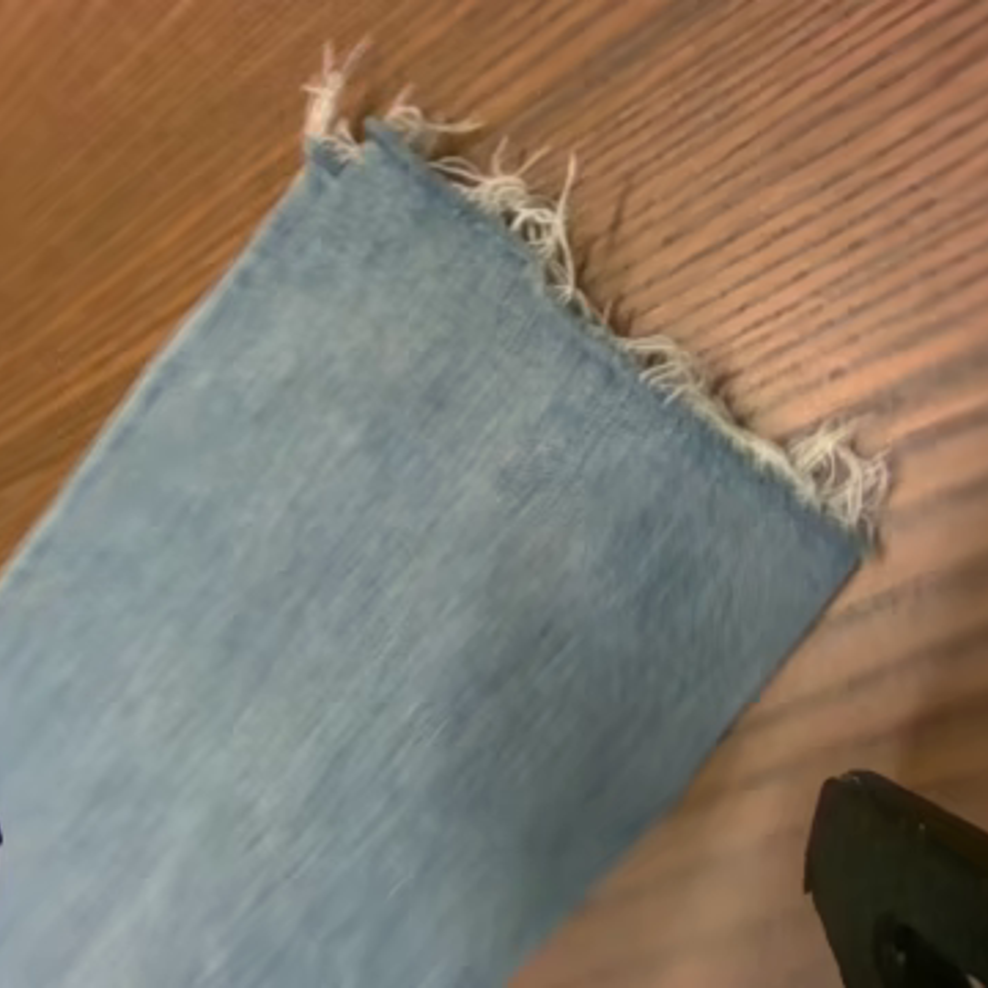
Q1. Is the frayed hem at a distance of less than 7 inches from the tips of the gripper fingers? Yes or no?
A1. yes

